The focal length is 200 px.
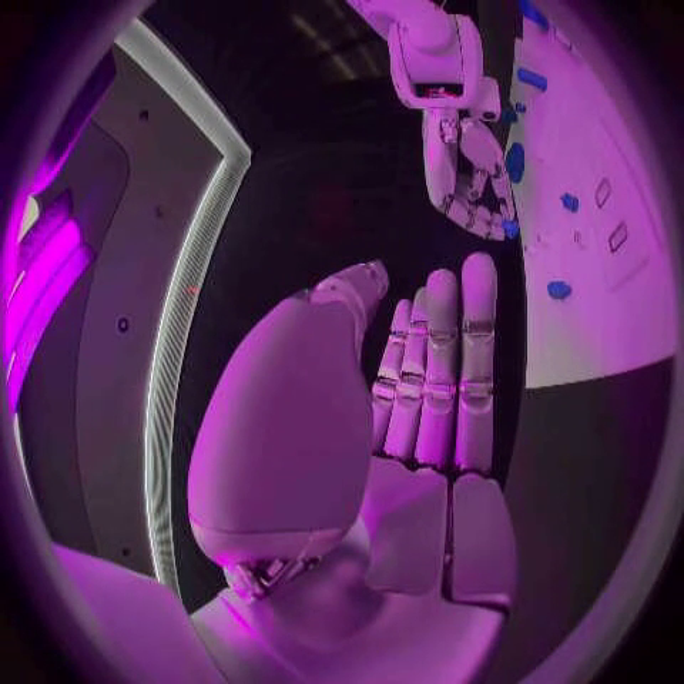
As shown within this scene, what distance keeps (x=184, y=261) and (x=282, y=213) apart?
826 mm

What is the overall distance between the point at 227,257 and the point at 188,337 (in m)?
0.519

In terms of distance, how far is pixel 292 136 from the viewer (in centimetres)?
129.6

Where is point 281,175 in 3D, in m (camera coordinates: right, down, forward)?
(-0.462, -0.958, 1.174)

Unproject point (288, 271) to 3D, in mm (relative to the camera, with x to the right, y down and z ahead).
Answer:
(-283, -279, 927)

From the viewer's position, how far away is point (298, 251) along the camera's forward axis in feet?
3.075

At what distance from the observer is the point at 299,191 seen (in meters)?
1.057

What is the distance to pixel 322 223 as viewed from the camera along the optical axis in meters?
0.933

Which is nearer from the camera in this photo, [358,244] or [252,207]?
[358,244]

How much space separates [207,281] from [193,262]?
198 mm

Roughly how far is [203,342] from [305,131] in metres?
1.529

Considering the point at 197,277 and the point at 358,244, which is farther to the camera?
the point at 197,277

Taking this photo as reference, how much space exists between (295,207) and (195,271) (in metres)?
0.845

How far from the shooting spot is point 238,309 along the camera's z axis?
98.0 centimetres

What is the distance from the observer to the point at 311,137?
1.194m

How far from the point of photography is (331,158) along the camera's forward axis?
1049mm

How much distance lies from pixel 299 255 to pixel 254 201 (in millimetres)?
705

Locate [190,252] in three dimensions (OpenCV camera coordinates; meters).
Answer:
(-1.167, -0.534, 1.134)

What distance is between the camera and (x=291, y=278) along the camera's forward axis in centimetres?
91.1

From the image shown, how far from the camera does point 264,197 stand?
3.847ft
